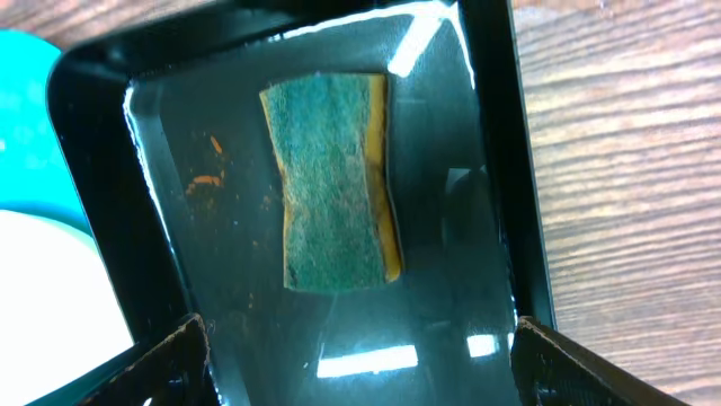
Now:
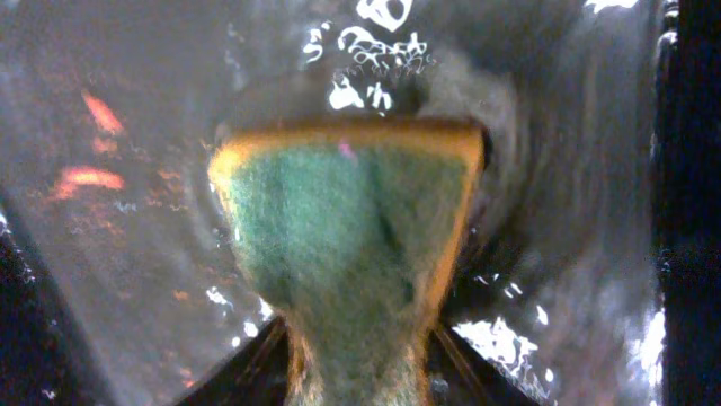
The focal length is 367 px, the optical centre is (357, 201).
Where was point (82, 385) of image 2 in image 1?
[181, 305]
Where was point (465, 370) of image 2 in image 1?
on the gripper
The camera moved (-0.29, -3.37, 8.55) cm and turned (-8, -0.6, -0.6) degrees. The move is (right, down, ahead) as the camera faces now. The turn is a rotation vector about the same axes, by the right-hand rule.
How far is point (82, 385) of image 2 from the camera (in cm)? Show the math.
Match in image 1: (181, 305)
Lens distortion: small
Corrected for the turn = (181, 305) rotated by (8, 0.6, 0.6) degrees = (190, 249)
Shift in y = 249 − 385 = -136 px
Pixels from centre = 249 − 201 = 48 px
Depth = (focal length × move down − pixels from centre × move ahead) ÷ shift = (367 × (-3.37) − 48 × 8.55) ÷ (-136) = (-1236.79 − 410.4) ÷ (-136) = -1647.19 ÷ (-136) = 12.1 cm
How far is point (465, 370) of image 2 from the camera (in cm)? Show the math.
Match in image 1: it moves with the camera, so can't triangulate
Depth ≈ 6.5 cm
